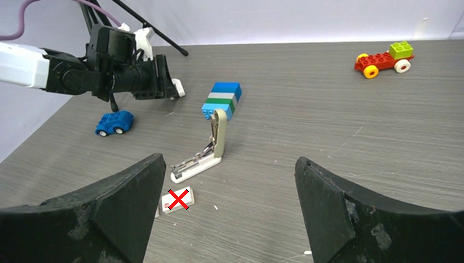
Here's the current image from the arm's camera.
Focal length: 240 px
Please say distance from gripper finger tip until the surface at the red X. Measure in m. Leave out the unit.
0.305
